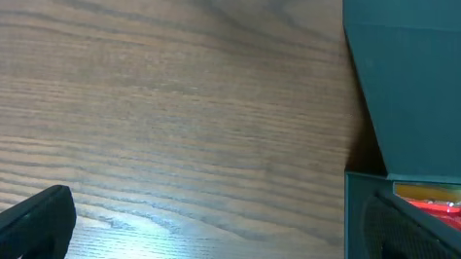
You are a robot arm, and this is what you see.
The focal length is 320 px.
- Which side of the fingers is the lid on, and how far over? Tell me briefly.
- Estimate: 24.2 centimeters right.
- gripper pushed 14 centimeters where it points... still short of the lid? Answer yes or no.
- Yes.
